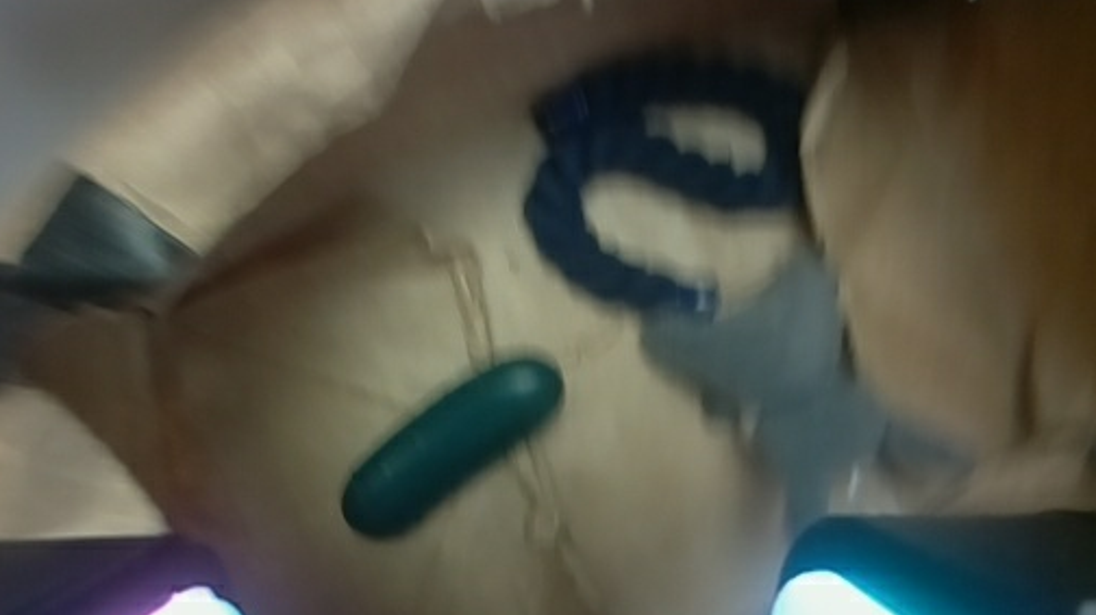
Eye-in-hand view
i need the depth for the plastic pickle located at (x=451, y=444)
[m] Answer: 0.194 meters.
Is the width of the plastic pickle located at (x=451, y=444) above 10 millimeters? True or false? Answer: True.
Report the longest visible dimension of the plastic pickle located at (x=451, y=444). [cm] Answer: 7.2 centimeters.
